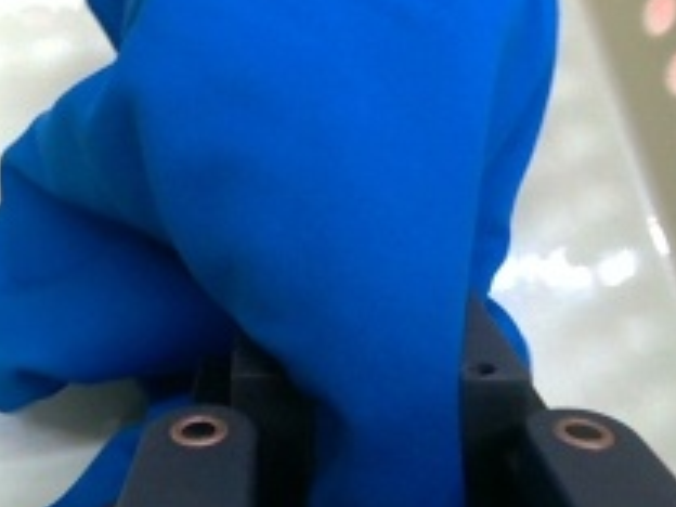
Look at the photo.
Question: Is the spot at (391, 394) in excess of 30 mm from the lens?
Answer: Yes.

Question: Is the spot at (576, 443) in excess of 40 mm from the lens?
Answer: Yes.

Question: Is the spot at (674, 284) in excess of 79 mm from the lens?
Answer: Yes.

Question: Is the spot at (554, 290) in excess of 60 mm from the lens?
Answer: Yes.

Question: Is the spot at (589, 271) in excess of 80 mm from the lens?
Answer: Yes.

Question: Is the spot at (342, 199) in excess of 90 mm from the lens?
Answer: No.

